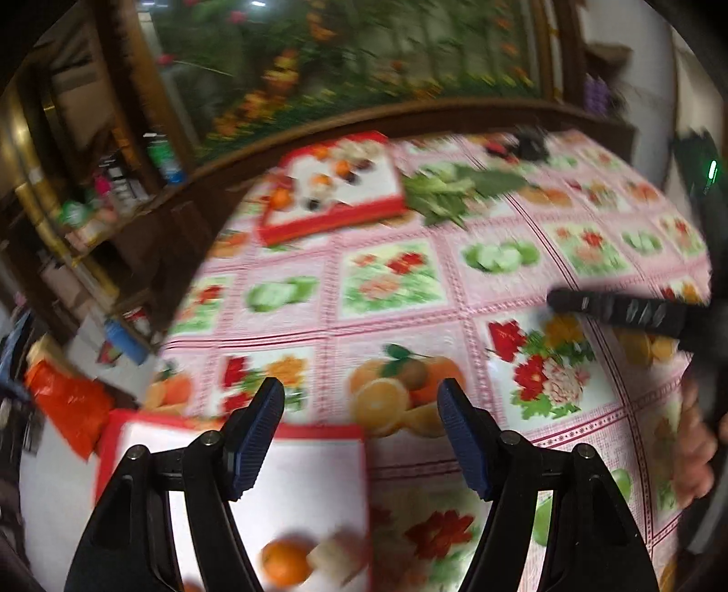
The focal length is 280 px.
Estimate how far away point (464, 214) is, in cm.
32.0
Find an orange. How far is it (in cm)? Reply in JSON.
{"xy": [441, 369], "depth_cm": 20.4}
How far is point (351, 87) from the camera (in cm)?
93.3
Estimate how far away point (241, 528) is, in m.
0.139
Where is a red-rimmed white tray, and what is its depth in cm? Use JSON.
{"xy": [309, 492], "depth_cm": 15.5}
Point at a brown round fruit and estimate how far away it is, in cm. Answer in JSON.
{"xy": [413, 373], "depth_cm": 20.7}
